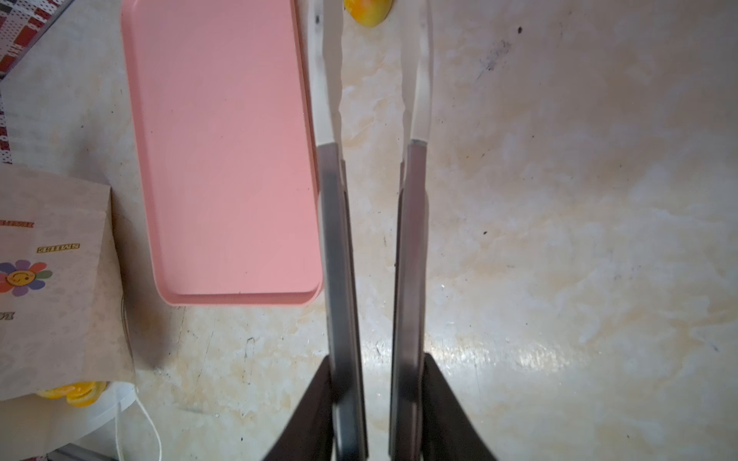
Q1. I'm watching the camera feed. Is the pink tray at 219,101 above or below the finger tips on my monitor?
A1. above

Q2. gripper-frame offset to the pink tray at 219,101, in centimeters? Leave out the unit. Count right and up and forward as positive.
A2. [-16.9, 7.4, 25.7]

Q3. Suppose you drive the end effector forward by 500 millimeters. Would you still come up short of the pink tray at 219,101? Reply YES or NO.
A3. NO

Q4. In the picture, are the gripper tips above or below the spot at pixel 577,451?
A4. above

